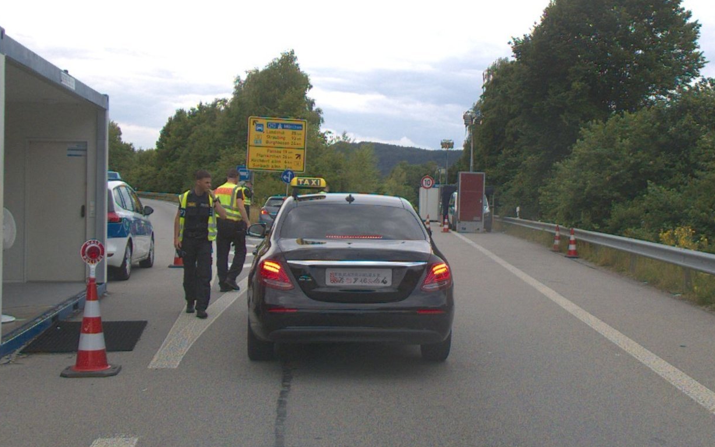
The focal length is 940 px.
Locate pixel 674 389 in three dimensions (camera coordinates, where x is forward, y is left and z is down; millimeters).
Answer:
(7554, -2559, 1272)

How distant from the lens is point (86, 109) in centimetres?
1400

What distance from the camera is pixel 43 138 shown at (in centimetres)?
1396

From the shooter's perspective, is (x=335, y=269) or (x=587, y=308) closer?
(x=335, y=269)

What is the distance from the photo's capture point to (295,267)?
7.63 metres

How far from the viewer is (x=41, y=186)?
14.1 metres

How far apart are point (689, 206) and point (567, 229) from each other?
6.40m

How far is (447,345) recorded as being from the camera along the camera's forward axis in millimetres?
8365

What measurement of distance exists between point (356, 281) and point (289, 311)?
0.61 meters

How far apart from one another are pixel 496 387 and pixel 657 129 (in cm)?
2061

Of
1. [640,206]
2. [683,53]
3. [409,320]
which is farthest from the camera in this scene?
[683,53]

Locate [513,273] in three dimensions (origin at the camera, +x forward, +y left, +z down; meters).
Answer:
(18.81, -3.13, 0.96)

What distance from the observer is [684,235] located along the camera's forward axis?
19192mm

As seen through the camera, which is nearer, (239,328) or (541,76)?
(239,328)

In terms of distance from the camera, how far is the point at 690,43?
4299cm

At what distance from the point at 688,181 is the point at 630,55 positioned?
1879cm

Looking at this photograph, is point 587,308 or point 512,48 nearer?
point 587,308

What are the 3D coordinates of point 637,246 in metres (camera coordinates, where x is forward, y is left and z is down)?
(19.45, -5.84, 0.46)

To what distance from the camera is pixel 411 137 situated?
145 ft

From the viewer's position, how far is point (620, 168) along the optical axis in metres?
26.2

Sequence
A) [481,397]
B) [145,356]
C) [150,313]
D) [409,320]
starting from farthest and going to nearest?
[150,313], [145,356], [409,320], [481,397]

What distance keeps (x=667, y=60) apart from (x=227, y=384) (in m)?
38.9

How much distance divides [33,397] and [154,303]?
5.89 meters
